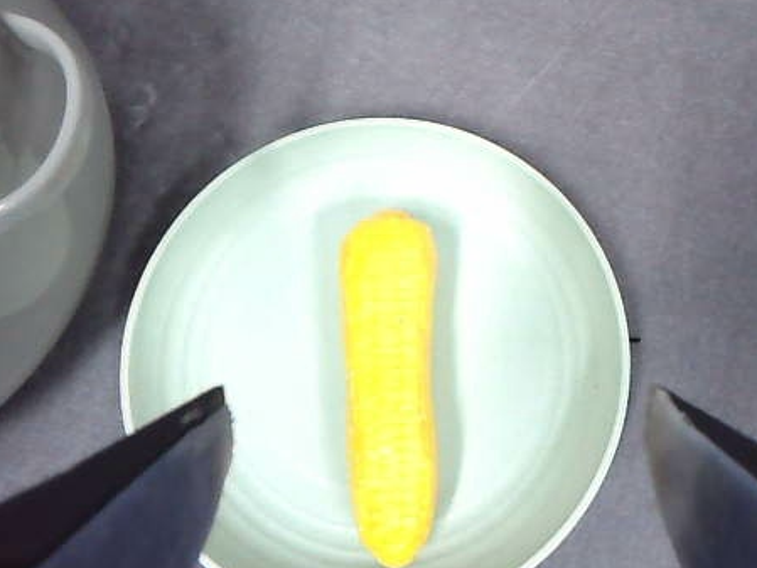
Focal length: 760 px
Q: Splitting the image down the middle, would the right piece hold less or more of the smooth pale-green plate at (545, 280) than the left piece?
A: more
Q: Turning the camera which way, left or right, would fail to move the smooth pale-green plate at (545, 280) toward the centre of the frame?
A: left
